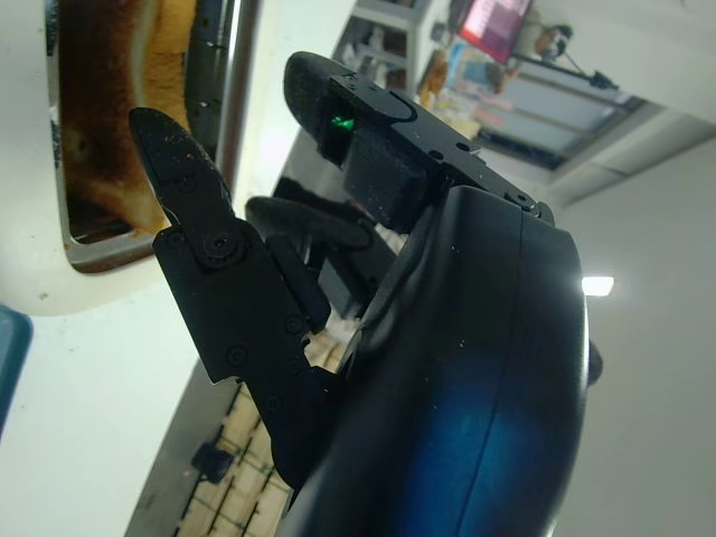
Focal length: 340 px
Operator: please estimate depth for the spot at (35,384)
[centimeters] Digits only.
Robot: 30
Operator: please estimate depth for the spot at (703,262)
[centimeters] Digits only.
Robot: 226
Operator: please estimate depth for the spot at (114,417)
[centimeters] Digits only.
Robot: 43
Operator: please estimate depth for the spot at (703,247)
[centimeters] Digits only.
Robot: 230
Operator: please estimate depth for the spot at (671,100)
[centimeters] Digits only.
Robot: 246
Operator: please estimate depth for the spot at (660,427)
[centimeters] Digits only.
Robot: 204
